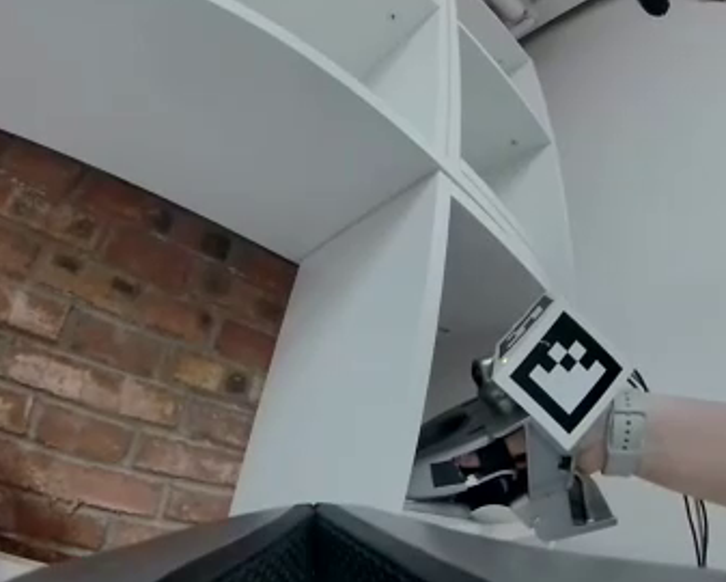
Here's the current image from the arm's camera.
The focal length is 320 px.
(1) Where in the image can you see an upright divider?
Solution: (354, 343)
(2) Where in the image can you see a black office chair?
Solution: I can't spot any black office chair.
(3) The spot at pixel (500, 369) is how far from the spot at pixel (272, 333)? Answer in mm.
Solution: 348 mm
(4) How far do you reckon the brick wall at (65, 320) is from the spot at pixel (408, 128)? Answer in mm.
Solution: 403 mm
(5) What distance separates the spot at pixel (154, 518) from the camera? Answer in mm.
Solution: 286 mm
